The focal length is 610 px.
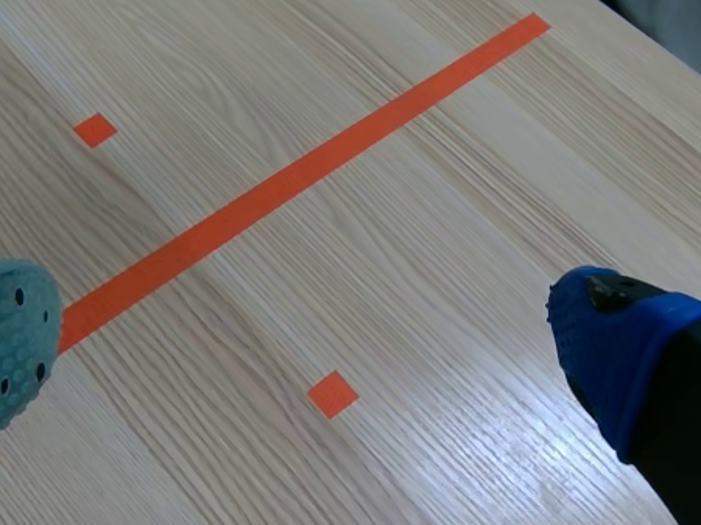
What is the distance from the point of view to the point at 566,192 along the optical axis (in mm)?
402

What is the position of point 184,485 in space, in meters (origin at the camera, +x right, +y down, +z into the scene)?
(-0.078, 0.105, 0.286)

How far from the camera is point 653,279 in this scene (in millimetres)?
377

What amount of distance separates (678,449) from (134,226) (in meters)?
0.318

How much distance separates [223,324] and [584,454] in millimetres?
204

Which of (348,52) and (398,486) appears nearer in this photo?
(398,486)

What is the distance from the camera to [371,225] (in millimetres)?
369

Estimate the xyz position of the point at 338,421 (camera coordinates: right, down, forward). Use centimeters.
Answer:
(-0.6, 8.1, 30.9)

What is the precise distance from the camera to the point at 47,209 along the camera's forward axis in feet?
1.134

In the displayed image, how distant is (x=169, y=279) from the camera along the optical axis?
335 millimetres

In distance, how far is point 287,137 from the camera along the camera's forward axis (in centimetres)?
39.2

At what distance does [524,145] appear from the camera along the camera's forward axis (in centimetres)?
41.6

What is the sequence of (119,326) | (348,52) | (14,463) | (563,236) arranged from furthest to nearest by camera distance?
(348,52) → (563,236) → (119,326) → (14,463)

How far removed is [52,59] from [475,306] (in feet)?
1.026

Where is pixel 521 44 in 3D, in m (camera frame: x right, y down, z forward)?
(0.131, -0.167, 0.466)

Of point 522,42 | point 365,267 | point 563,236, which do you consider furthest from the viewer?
point 522,42

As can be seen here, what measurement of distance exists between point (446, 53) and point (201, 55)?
175 millimetres

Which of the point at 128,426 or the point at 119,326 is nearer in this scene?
the point at 128,426

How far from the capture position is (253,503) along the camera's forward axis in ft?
0.937

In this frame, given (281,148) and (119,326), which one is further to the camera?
(281,148)

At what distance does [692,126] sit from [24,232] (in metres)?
0.457

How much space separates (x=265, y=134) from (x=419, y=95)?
0.371 feet

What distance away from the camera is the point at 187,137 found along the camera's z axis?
1.253ft
